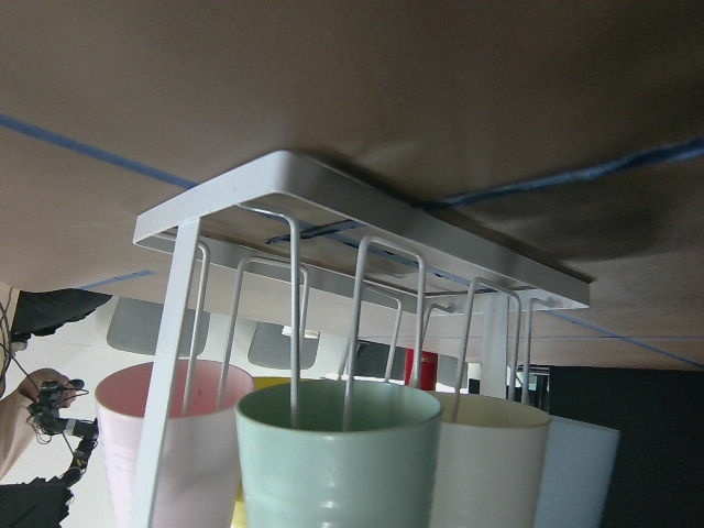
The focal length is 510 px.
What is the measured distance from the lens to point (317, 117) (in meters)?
0.14

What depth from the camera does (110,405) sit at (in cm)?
25.1

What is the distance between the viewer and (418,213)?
20.8cm

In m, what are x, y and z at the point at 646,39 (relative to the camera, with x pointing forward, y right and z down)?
(0.103, 0.059, -0.046)

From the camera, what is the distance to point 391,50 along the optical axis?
114 millimetres

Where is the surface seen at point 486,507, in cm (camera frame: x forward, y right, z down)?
(20.2, 5.3, 9.5)

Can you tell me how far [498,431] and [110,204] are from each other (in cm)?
20.2

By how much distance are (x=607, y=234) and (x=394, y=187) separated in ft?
0.32

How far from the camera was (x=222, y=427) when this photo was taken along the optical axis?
0.24 metres

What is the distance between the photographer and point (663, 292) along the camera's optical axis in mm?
307

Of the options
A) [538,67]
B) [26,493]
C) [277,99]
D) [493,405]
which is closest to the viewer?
[538,67]

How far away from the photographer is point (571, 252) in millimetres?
248

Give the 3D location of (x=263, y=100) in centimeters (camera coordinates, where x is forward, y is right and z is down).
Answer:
(13.9, -2.4, -4.5)

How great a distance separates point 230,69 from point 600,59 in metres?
0.09

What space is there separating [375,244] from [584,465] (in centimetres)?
15.0

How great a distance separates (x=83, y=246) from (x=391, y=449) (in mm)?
275

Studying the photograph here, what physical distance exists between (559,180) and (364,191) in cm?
6.7

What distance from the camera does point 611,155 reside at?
150mm

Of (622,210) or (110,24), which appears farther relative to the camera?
(622,210)

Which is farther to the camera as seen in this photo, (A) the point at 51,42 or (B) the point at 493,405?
(B) the point at 493,405

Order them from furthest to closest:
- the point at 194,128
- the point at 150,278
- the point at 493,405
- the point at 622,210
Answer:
the point at 150,278
the point at 493,405
the point at 622,210
the point at 194,128

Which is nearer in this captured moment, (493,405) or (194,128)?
(194,128)

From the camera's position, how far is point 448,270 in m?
0.31
